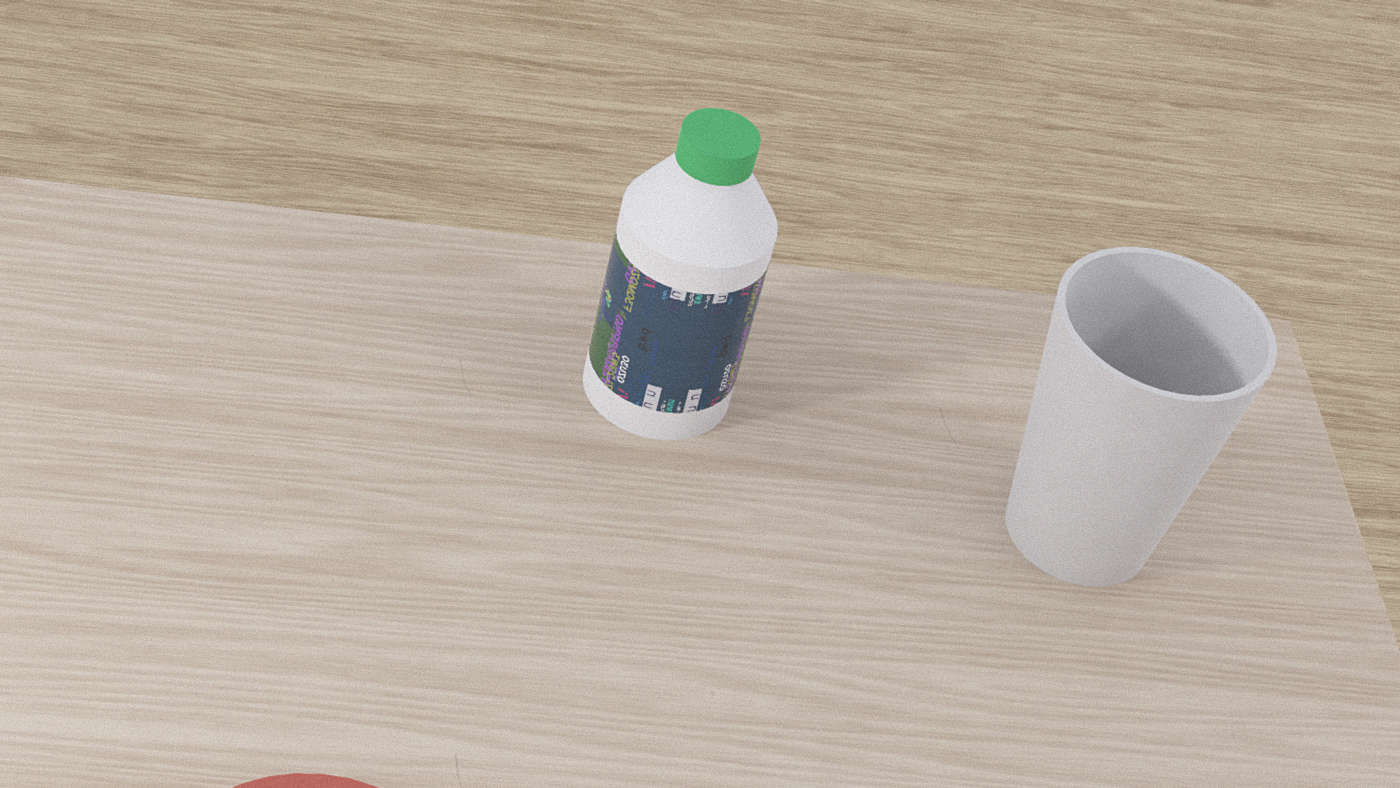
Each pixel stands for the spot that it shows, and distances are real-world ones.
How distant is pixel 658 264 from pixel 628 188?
0.037 m

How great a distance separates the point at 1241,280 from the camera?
8.892ft

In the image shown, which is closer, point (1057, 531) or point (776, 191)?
point (1057, 531)

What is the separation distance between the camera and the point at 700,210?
37.31 inches

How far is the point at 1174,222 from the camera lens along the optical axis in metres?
2.761

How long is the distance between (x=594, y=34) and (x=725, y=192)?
1.885 metres

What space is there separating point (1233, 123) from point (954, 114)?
0.341 meters

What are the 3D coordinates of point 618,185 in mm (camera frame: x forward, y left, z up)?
(2619, 83, 213)

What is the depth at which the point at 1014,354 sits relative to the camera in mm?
1093

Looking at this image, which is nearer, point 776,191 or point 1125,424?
point 1125,424

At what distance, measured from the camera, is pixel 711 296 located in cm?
96.2

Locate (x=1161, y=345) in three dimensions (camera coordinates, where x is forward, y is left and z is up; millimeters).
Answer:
(995, -179, 19)

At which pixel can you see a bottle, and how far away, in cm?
(682, 283), 95.7 cm

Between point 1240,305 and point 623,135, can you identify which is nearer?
point 1240,305

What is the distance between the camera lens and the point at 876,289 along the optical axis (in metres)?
1.107

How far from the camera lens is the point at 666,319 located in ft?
3.183

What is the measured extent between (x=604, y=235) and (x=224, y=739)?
171.5 centimetres

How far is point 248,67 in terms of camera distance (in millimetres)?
2639
